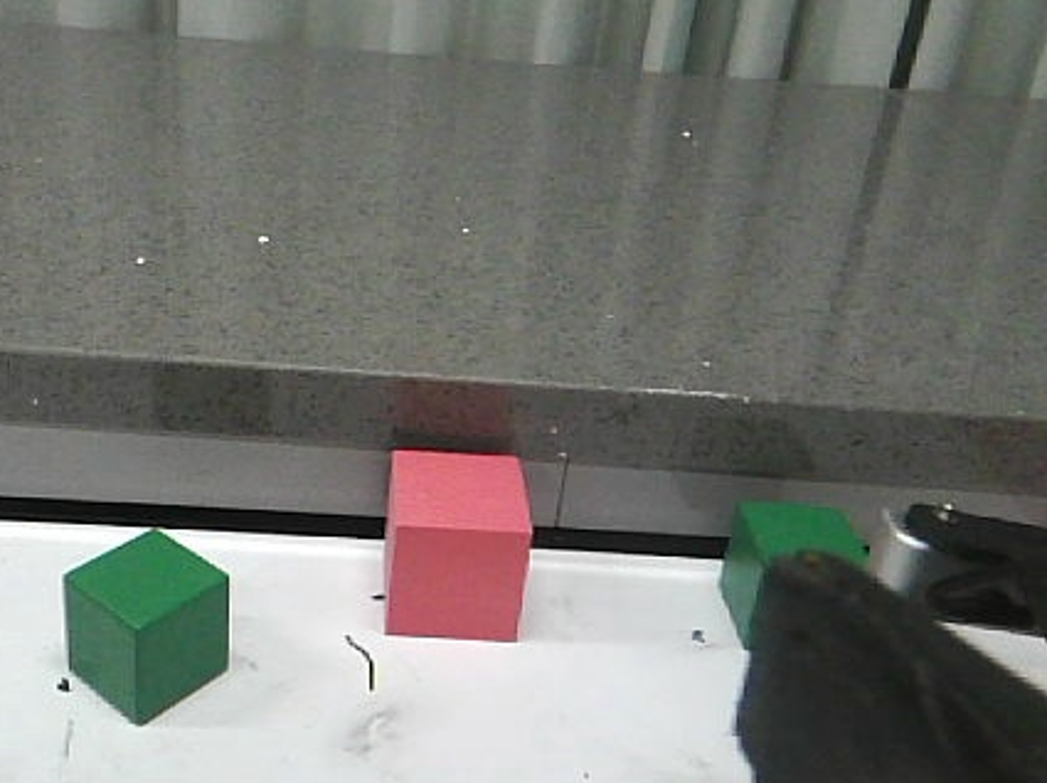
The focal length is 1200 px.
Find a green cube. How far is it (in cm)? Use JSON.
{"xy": [149, 624], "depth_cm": 46.2}
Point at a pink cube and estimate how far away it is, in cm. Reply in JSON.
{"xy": [456, 545], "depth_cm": 51.3}
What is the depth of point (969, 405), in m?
0.569
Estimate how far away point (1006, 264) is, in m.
0.738
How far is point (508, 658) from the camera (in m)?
0.529
